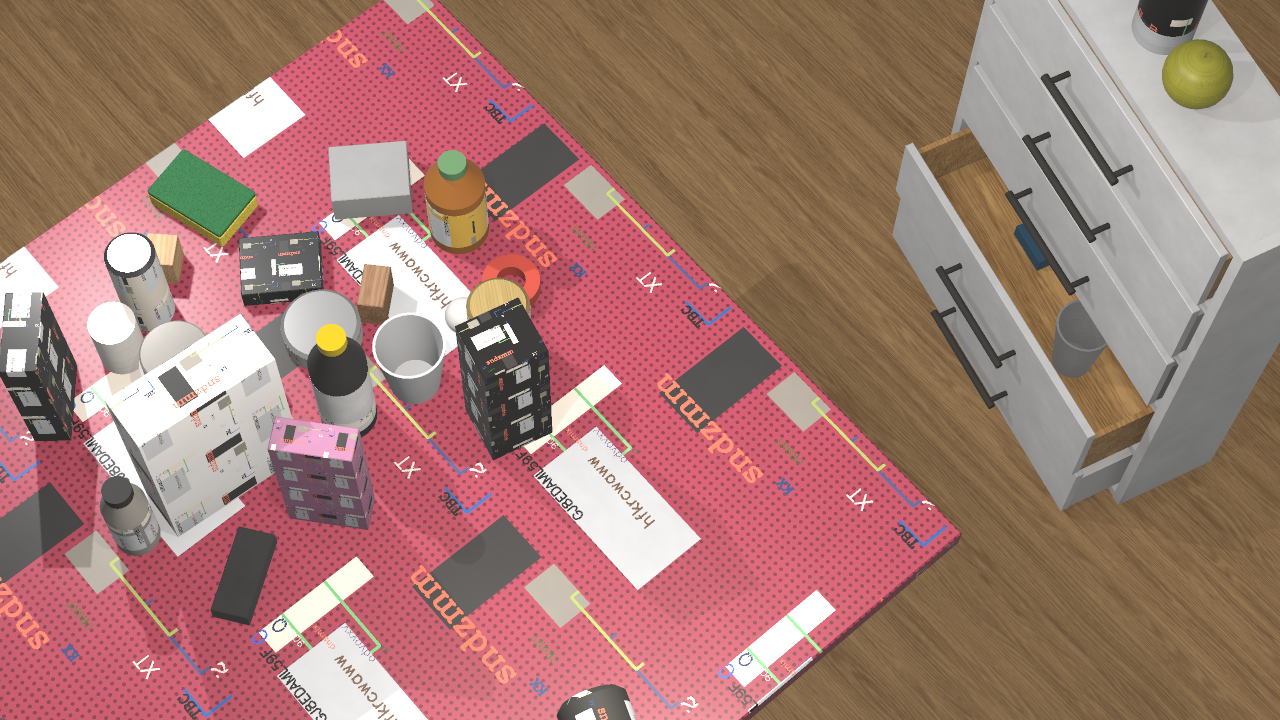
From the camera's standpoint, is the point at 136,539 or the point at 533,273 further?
the point at 533,273

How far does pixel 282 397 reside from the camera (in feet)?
7.84

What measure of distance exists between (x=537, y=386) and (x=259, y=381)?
0.28 m

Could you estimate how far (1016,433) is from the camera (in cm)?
348.0

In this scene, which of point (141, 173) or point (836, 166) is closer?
point (141, 173)

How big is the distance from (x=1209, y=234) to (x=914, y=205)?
68.8cm

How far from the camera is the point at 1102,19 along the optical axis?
9.603 ft

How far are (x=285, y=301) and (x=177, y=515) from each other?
0.936ft

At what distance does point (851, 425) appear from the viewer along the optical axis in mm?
2549

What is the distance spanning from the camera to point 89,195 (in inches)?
144.14

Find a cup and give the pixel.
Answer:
(410, 356)

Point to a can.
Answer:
[139, 279]

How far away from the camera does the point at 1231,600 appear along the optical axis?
3404 millimetres

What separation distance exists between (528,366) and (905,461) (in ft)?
4.05

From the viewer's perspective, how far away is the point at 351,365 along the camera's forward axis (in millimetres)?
2407

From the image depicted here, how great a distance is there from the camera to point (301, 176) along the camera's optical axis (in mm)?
2670

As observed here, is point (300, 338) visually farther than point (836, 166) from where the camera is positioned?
No

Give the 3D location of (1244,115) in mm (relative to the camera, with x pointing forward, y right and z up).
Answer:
(2871, 723, 292)

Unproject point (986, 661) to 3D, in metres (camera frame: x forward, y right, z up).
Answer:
(3.361, 0.485, -0.422)
